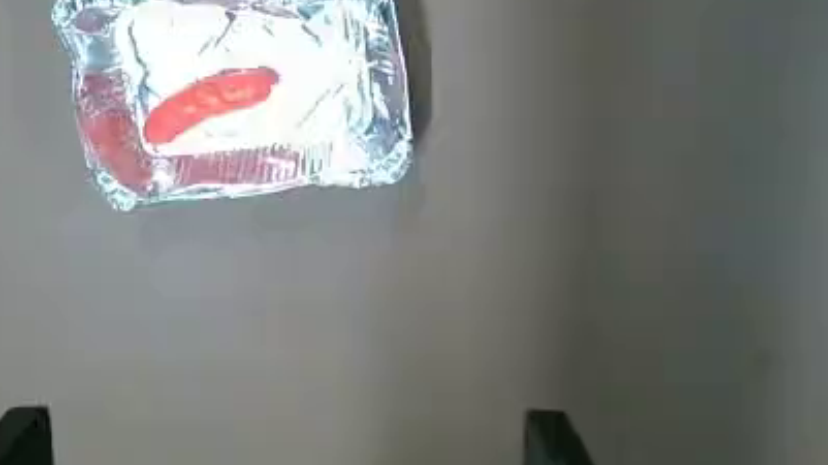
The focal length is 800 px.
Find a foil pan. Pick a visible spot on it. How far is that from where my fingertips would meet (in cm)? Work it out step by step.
Where the fingertips would meet: at (293, 422), depth ~ 15.6 cm
Foil pan: at (368, 17), depth ~ 53.4 cm
Forward = object depth - fingertip depth = 53.4 - 15.6 = 37.8 cm
Right of the fingertips ~ 3.0 cm
Down from the fingertips ~ -14.7 cm
Straight-line distance = sqrt(forward**2 + right**2 + down**2) = sqrt(37.8**2 + 3.0**2 + (-14.7)**2) = 40.7 cm
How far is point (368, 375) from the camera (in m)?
0.628
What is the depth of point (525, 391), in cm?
62.3
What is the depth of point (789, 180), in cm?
56.8
